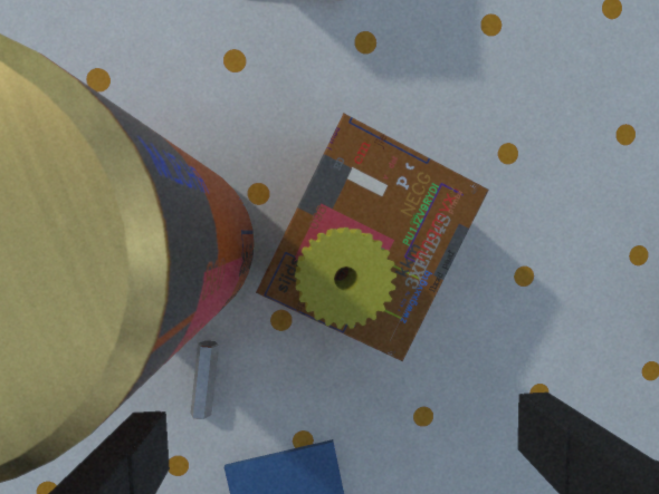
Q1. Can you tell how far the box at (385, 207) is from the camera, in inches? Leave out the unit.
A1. 5.0

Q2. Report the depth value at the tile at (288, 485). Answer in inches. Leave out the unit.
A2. 6.5

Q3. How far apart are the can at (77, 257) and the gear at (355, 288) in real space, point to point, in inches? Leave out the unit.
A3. 2.7

